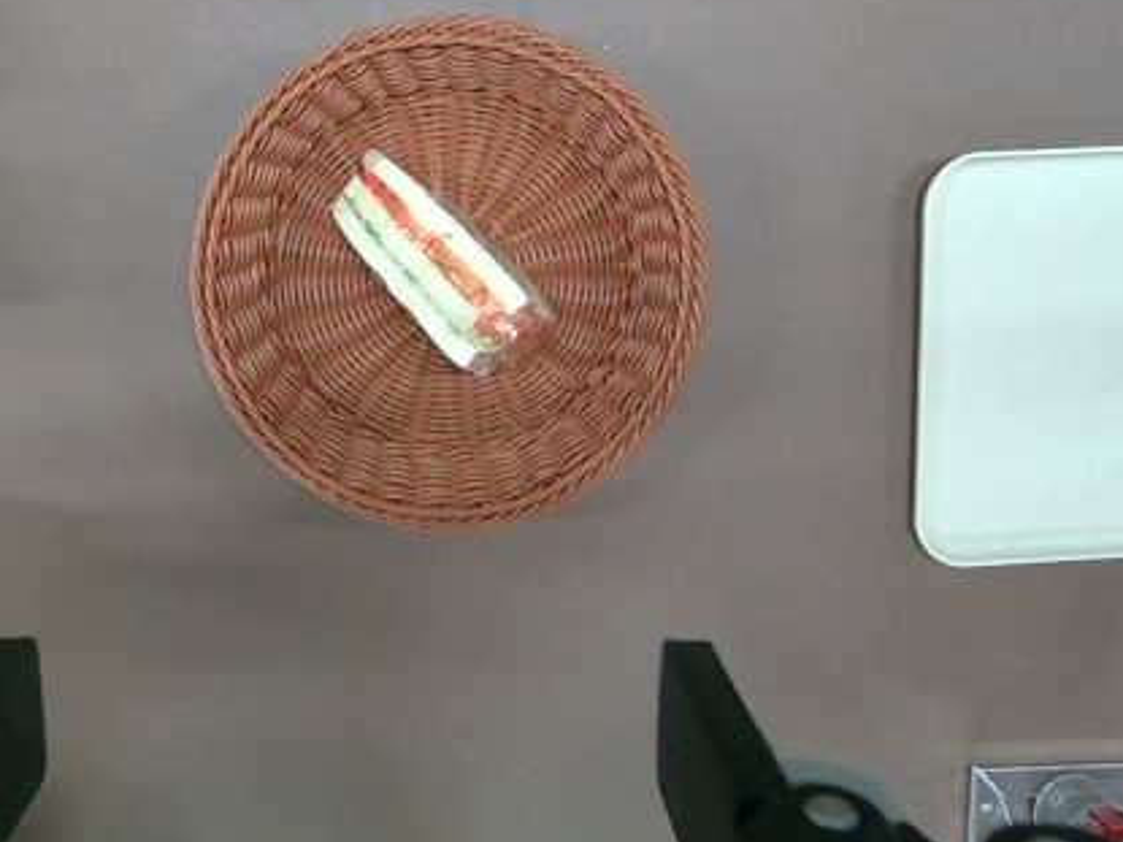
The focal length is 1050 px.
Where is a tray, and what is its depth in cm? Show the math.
Pixel: (1081, 364)
Edges: (1104, 147), (1104, 559)
Size in pixels = 559 - 147 = 412 px
Actual size ≈ 25.6 cm
Distance from the camera = focal length * actual size / size in pixels = 1050 * 25.6 / 412 = 65.2 cm
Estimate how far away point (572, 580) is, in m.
0.654
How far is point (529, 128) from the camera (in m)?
0.594
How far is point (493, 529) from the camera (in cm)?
60.5
